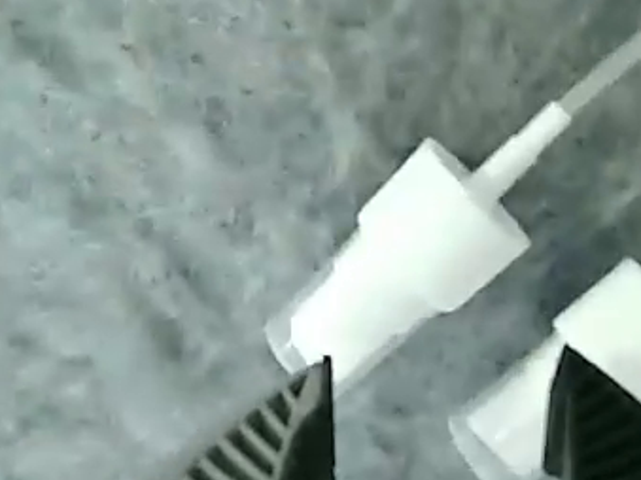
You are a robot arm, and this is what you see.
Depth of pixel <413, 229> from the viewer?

12.7 centimetres

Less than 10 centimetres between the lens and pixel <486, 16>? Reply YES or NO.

NO

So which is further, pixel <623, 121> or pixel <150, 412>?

pixel <150, 412>

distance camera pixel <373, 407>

15.4 centimetres

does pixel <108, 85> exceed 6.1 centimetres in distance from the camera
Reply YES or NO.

YES

